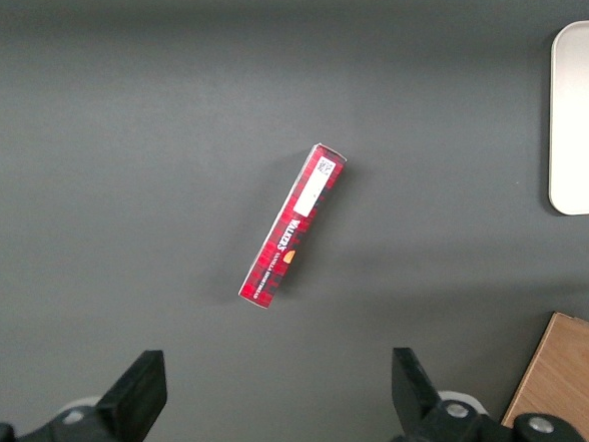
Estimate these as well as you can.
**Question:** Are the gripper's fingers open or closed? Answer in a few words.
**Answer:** Open, fingers spread apart

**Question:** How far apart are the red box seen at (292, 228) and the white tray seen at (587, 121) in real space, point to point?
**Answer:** 441 mm

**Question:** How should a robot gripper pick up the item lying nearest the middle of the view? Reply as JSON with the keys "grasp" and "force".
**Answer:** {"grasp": "close the fingers across its narrow width, near the middle of its length", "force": "gentle, to avoid crushing it"}

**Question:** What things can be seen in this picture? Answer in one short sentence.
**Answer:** A red plaid box, part of a white tray-like object, a corner of a wooden-looking item and two black gripper fingers are on or above a grey surface.

